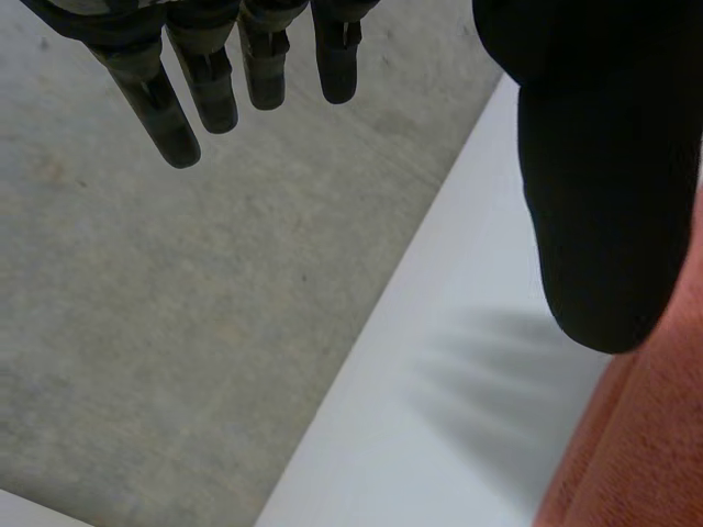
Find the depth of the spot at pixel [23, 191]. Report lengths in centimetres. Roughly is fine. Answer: About 47 centimetres.
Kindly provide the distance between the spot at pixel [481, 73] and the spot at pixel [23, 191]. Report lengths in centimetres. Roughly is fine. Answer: About 60 centimetres.
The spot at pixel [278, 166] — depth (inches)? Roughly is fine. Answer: About 21 inches.
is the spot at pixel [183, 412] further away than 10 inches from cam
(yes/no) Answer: Yes.
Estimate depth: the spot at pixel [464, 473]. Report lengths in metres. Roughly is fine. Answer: About 0.27 metres.
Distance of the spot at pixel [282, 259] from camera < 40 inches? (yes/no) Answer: Yes.
